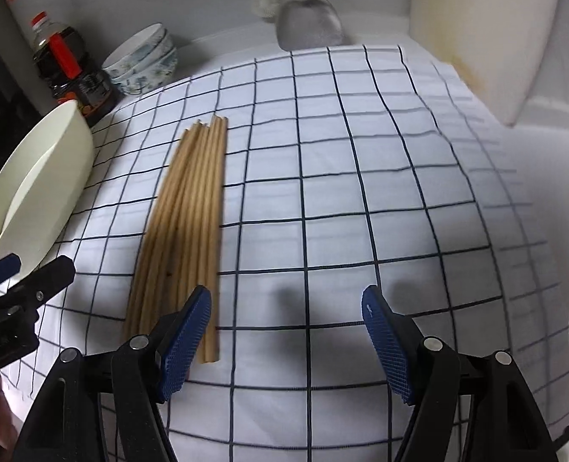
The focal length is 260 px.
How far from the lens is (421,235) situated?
0.167 m

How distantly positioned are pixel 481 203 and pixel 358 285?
0.126 m

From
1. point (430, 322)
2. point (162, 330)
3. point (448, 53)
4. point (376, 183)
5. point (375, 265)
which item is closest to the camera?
point (162, 330)

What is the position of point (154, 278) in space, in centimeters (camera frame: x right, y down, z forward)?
(-9.9, 3.6, 18.1)

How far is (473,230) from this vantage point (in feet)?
0.522

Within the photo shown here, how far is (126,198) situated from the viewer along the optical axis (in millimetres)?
234

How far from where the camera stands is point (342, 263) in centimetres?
16.9

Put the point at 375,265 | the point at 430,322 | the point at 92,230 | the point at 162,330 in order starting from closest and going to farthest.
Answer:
the point at 162,330 → the point at 430,322 → the point at 375,265 → the point at 92,230

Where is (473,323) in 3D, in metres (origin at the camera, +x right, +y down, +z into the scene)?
(0.123, 0.060, 0.130)

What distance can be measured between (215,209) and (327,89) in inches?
7.26

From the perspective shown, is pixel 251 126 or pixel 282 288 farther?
pixel 251 126

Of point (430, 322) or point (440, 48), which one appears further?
point (440, 48)

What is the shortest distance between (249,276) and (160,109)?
0.269 metres

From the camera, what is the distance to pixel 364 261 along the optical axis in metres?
0.167

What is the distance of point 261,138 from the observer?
237 millimetres

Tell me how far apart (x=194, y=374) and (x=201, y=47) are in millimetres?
469

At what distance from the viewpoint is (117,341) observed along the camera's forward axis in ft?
0.534

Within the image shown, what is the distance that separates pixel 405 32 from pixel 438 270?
1.438 feet

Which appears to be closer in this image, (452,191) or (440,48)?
(452,191)

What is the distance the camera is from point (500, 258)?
0.474 feet

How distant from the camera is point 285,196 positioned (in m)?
0.202

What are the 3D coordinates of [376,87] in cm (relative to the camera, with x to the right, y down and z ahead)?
(10.5, -16.3, 25.3)
